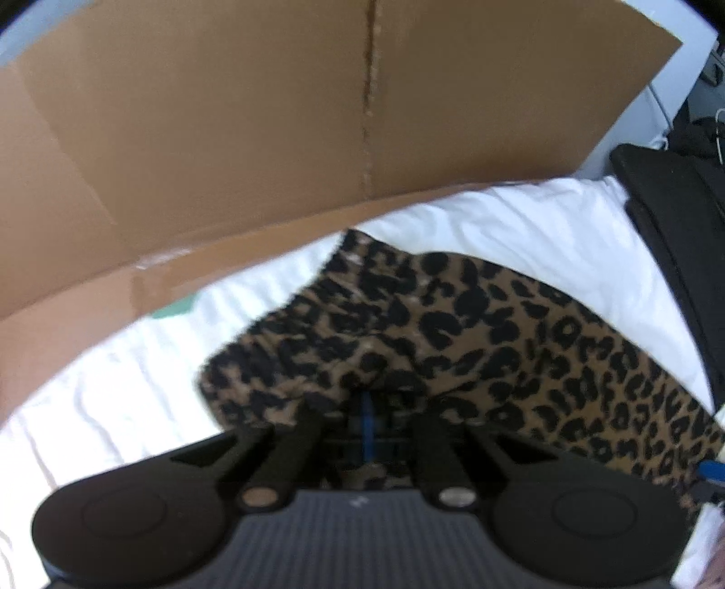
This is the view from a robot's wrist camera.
Q: Between the spot at column 378, row 275 and the spot at column 504, row 249, which is at greater depth?
Options: the spot at column 378, row 275 | the spot at column 504, row 249
A: the spot at column 504, row 249
Q: Which is farther out, the spot at column 121, row 335 or the spot at column 516, row 283?
Options: the spot at column 121, row 335 | the spot at column 516, row 283
A: the spot at column 121, row 335
Q: Need depth of the spot at column 312, row 436 from the camera.
Options: 29cm | 9cm | 20cm | 14cm
A: 9cm
Q: What's the z-distance of the spot at column 611, row 437 from the camera?
Options: 9cm | 18cm | 36cm
A: 18cm
